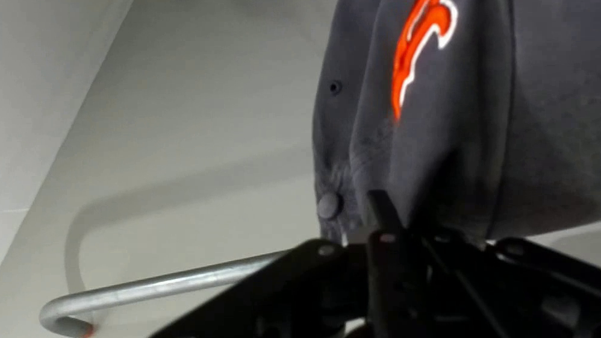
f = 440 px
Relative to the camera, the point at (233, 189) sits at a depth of 32 in.
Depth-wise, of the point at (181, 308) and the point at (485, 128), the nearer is the point at (485, 128).
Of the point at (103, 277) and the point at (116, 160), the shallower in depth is the point at (103, 277).
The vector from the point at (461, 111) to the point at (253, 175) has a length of 28 in.
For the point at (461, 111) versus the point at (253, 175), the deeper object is the point at (253, 175).
